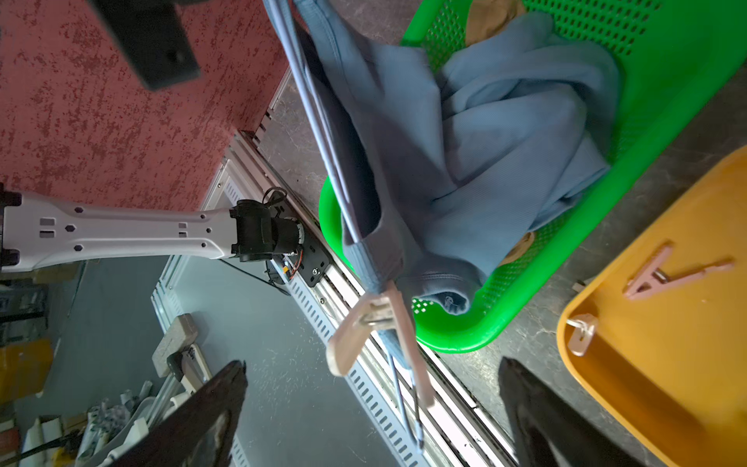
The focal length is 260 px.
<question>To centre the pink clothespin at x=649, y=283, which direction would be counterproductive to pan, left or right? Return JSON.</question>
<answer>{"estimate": "left"}</answer>
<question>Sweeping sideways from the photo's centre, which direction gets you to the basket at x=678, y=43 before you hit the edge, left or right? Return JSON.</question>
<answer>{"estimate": "right"}</answer>
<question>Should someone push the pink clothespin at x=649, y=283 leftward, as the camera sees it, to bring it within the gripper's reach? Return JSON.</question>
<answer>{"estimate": "yes"}</answer>
